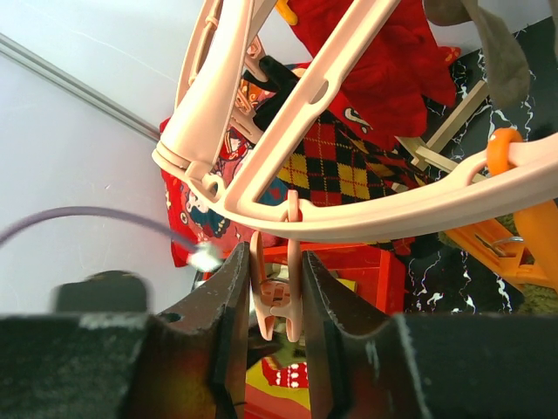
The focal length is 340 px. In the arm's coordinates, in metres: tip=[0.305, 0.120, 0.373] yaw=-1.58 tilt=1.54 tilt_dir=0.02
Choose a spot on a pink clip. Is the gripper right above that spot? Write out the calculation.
Pink clip: pixel (277, 297)
Spot straight below the gripper: (521, 382)
Offset right in the image ≈ 0.007 m (measured in the arm's xy plane; from this camera angle, the point appears left of the landing spot)
Offset up in the image ≈ -0.022 m (measured in the arm's xy plane; from this camera angle, the point appears above the landing spot)
Image right, in the arm's axes = (cos(yaw), sin(yaw)) = (cos(-1.58), sin(-1.58)) = (-0.009, -1.000)
Image up, in the arm's axes = (-sin(yaw), cos(yaw)) = (1.000, -0.009)
Move = offset right · image right + offset up · image up = 0.007 · (-0.009, -1.000) + (-0.022) · (1.000, -0.009) = (-0.022, -0.007) m
Target = tip + move = (0.305, 0.120) + (-0.022, -0.007) = (0.283, 0.113) m
Length of the move = √((-0.022)² + (-0.007)²) = 0.023 m
Lined up (within 0.02 m)? 0.023 ≥ 0.02, so no
